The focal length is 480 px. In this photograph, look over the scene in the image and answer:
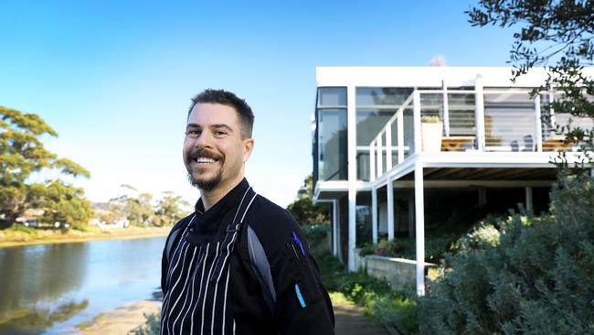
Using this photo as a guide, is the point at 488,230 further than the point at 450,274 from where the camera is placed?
Yes

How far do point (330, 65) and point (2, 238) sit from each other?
119 ft

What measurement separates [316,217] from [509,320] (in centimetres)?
3605

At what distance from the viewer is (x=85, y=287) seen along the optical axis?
20797 millimetres

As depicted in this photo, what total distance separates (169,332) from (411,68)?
44.1 feet

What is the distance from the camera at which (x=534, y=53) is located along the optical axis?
2703 mm

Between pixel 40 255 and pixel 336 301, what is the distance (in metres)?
28.3

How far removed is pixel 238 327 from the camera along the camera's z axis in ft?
4.16

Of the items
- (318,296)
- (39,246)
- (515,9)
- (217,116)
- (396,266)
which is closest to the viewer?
(318,296)

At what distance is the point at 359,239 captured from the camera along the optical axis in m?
14.9

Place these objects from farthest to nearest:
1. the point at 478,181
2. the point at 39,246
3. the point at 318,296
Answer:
the point at 39,246, the point at 478,181, the point at 318,296

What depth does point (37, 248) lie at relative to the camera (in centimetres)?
3706

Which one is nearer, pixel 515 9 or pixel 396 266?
pixel 515 9

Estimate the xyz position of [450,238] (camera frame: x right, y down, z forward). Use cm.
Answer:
(302, 140, 944)

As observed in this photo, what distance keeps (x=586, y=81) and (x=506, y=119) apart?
727cm

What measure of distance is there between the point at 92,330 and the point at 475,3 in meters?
12.6

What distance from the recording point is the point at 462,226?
10.9 meters

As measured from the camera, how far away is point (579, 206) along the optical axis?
10.9 feet

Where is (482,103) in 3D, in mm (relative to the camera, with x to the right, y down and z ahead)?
(3065, -1052, 7930)

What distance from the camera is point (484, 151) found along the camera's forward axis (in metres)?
7.96

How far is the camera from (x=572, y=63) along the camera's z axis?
252 cm

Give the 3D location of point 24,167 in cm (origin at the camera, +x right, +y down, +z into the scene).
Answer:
(-2152, -4, 3778)

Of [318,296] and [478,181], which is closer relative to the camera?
[318,296]
